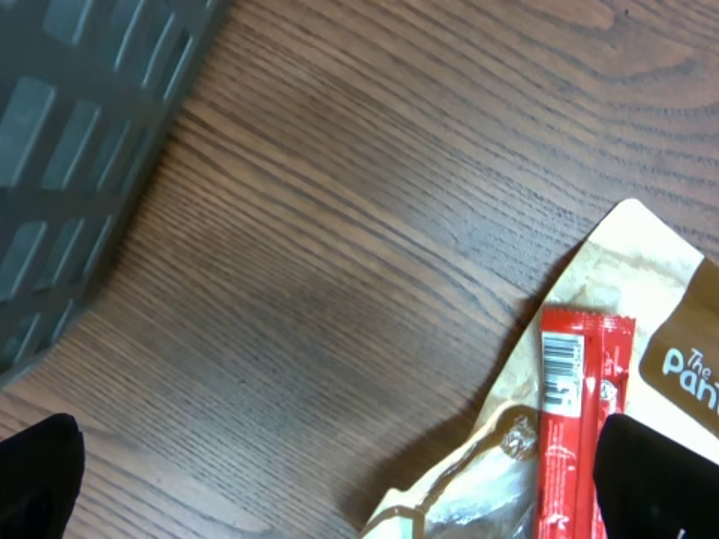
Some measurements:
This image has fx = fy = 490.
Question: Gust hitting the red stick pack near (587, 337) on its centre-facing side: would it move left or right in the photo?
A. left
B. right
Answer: B

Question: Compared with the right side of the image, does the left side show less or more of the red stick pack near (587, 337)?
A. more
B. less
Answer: B

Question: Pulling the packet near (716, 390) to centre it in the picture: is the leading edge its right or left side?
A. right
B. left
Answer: B

